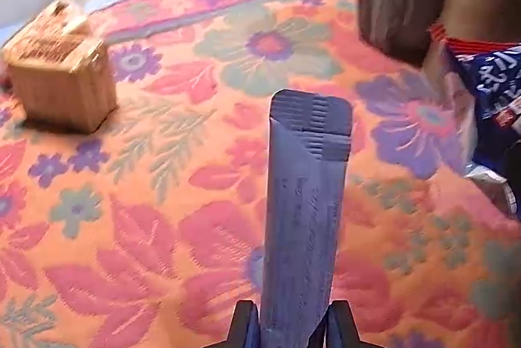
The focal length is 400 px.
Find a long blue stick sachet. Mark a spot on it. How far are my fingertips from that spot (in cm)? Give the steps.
Where the fingertips would meet: at (284, 315), depth ≈ 13.1 cm
Long blue stick sachet: at (308, 138), depth ≈ 10.1 cm
Forward = object depth − fingertip depth = 10.1 − 13.1 = -3.0 cm
Right of the fingertips ≈ 0.6 cm
Down from the fingertips ≈ -5.4 cm
Distance = √(forward² + right² + down²) = √((-3.0)² + 0.6² + (-5.4)²) = 6.2 cm
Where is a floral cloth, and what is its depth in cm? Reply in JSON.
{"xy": [5, 274], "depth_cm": 17.8}
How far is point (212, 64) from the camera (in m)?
0.295
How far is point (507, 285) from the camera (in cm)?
19.2
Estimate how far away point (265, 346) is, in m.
0.110
